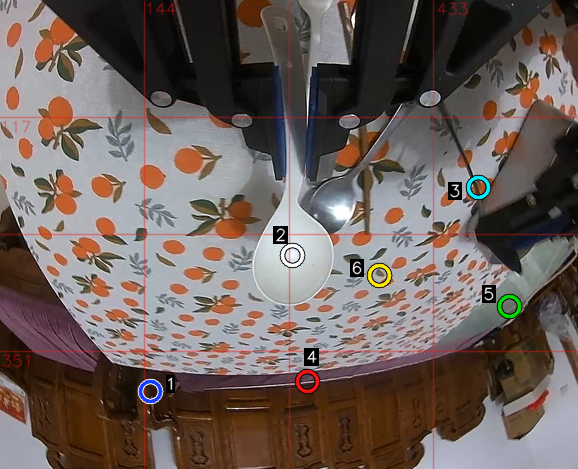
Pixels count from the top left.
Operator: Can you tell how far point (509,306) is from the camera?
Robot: 63.4 cm
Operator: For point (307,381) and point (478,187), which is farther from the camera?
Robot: point (307,381)
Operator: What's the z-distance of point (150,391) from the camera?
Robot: 47.4 cm
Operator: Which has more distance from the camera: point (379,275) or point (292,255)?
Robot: point (379,275)
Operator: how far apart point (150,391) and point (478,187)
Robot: 73.6 cm
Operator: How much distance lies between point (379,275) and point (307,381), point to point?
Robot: 94.2 cm
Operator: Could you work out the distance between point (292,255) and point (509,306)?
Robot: 92.9 cm
